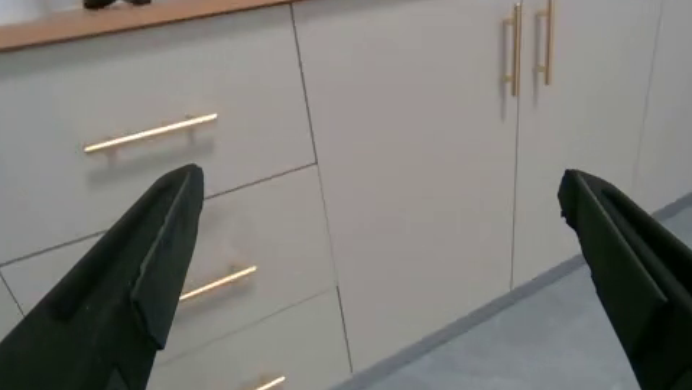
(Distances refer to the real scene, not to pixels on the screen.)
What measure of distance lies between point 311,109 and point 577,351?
0.75 metres

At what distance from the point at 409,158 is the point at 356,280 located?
22.3cm

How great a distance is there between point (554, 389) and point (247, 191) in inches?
27.20

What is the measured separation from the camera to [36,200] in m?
0.51

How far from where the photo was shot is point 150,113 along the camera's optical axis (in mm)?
537

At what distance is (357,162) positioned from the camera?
0.71 meters

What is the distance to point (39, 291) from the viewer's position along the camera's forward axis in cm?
54.5

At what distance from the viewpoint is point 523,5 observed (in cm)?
75.9

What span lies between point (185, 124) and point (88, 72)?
109 mm

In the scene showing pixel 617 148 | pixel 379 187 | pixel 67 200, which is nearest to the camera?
pixel 67 200

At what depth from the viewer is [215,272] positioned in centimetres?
65.4

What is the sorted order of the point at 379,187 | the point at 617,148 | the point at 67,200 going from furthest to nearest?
the point at 617,148, the point at 379,187, the point at 67,200

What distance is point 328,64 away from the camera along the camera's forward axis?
0.63m

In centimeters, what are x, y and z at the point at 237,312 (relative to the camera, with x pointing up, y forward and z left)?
(-17.3, 69.6, 15.9)

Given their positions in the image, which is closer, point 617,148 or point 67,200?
point 67,200

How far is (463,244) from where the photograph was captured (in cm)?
90.4

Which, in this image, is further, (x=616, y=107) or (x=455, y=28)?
(x=616, y=107)

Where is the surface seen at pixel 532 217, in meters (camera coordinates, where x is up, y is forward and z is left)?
(-0.047, 0.997, -0.394)

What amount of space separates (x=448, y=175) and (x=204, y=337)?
0.47m

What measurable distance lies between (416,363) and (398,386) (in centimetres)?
6.8

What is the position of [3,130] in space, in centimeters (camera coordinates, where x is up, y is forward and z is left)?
(6.5, 47.4, 34.4)

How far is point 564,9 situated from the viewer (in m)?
0.81
